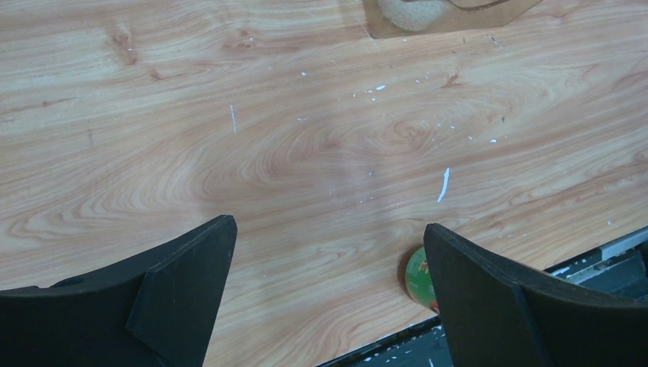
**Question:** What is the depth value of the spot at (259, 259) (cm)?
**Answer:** 26.2

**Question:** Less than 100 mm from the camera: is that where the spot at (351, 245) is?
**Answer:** no

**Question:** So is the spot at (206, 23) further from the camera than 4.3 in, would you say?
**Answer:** yes

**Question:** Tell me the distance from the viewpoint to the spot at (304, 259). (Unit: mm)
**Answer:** 271

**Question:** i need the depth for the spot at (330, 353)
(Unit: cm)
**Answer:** 27.0

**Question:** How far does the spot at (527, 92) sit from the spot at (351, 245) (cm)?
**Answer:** 24.3

